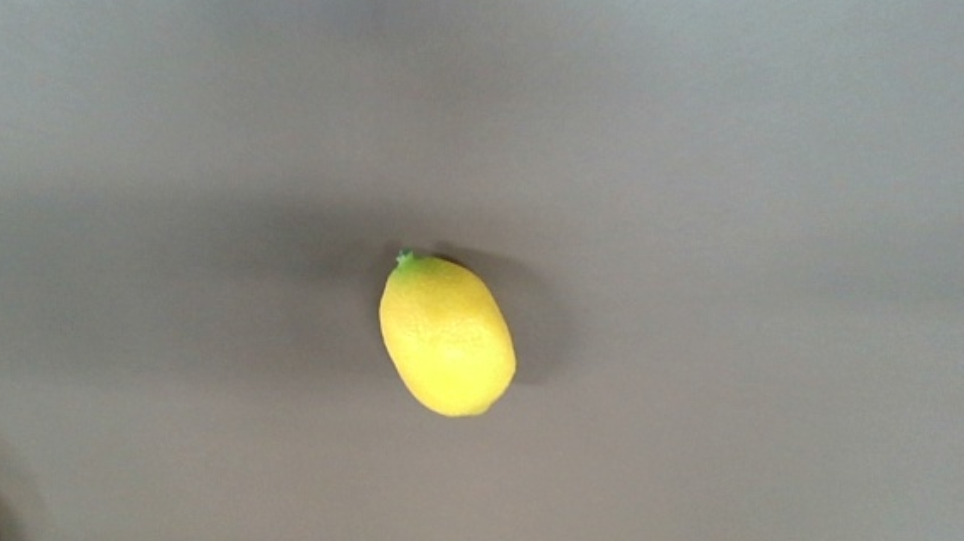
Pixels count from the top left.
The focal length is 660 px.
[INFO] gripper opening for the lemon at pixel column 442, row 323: 2.3 inches
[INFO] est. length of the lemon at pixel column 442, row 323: 3.6 inches
